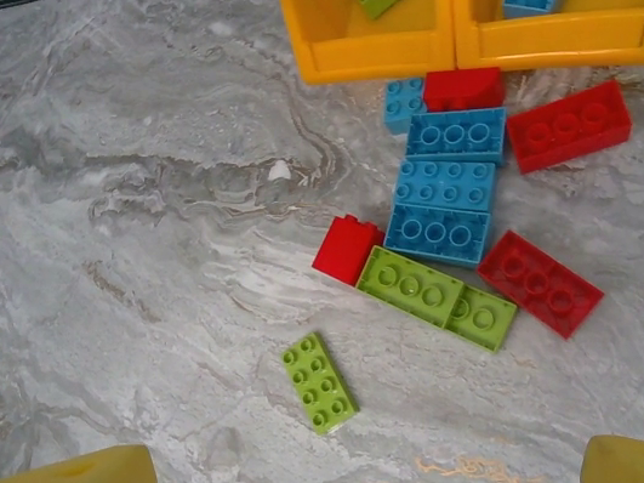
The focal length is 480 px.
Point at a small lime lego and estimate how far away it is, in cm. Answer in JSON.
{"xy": [318, 381], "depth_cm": 32.2}
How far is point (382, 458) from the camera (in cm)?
30.4
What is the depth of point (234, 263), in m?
0.384
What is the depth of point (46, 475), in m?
0.077
